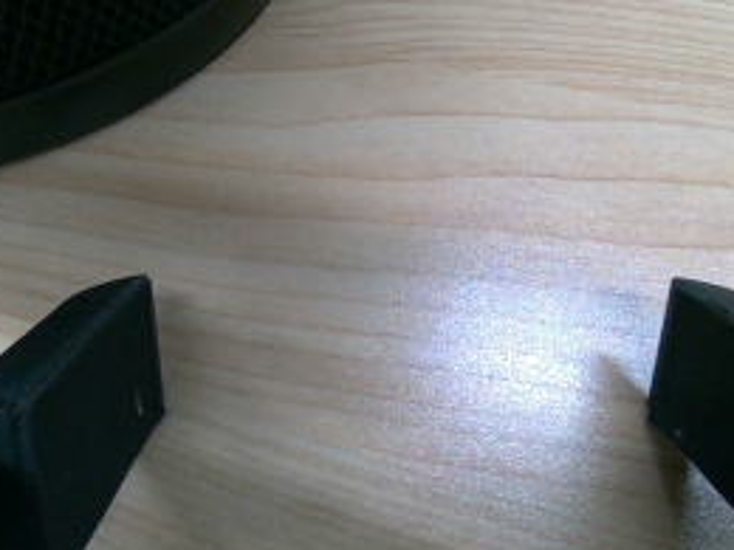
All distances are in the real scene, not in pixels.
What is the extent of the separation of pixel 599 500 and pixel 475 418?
22 millimetres

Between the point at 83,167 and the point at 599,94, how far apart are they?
0.111 m

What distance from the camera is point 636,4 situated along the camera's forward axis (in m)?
0.150

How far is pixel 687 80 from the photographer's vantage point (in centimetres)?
13.8

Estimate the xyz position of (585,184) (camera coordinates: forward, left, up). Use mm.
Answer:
(124, -44, 18)

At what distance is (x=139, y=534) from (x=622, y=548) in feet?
0.236

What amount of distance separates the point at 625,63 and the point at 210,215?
0.099 metres

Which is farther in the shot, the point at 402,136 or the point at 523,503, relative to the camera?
the point at 402,136

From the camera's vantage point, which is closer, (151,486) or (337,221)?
(151,486)

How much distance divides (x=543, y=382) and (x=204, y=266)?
6.3cm

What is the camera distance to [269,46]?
13.9 centimetres

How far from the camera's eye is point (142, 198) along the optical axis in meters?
0.118

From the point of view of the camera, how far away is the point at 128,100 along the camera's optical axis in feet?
0.407

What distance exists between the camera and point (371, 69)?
0.136m

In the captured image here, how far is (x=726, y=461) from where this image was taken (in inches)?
3.00

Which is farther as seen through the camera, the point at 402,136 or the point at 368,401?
the point at 402,136

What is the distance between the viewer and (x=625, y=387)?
0.342 feet

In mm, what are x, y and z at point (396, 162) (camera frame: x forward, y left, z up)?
(124, -6, 23)

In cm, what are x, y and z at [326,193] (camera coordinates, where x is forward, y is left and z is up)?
(12.0, 0.8, 1.6)

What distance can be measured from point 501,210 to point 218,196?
0.055 m

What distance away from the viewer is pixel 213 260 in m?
0.112
